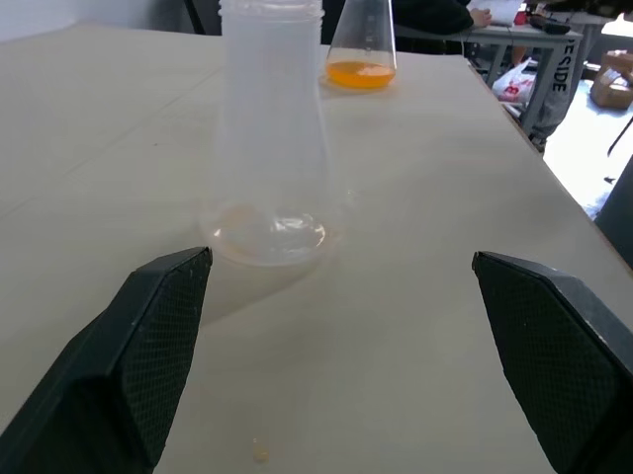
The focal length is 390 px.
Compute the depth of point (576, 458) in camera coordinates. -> about 2.5 inches
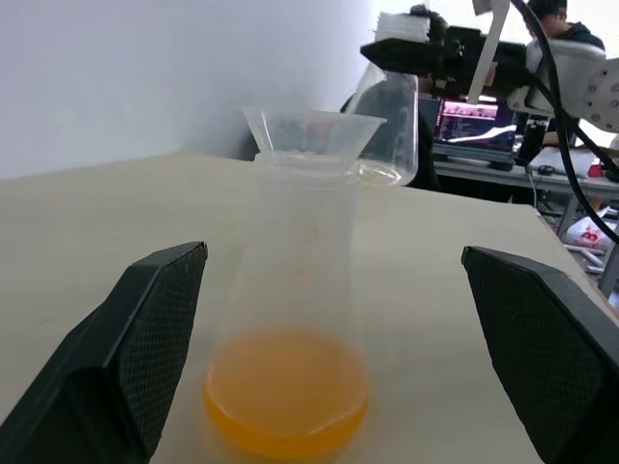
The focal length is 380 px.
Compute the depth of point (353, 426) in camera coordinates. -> about 8.0 inches
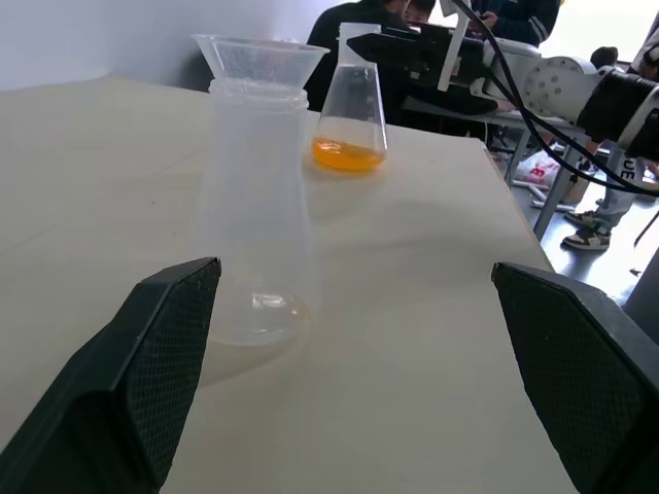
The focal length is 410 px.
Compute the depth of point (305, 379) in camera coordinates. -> about 8.2 inches
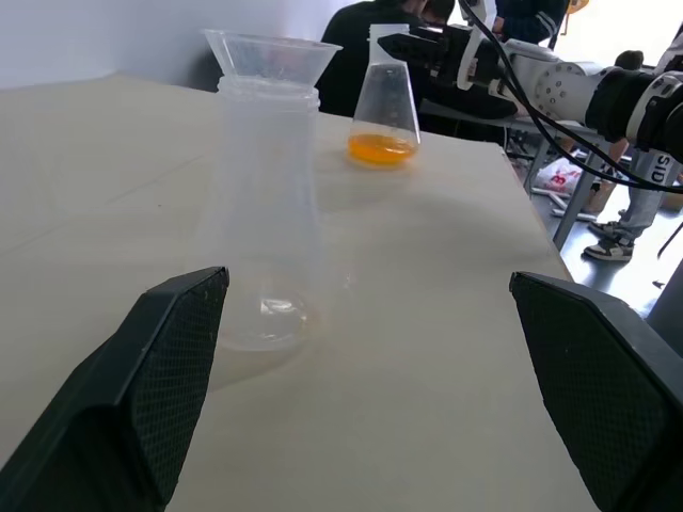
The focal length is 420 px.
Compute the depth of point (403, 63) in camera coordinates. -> about 18.0 inches
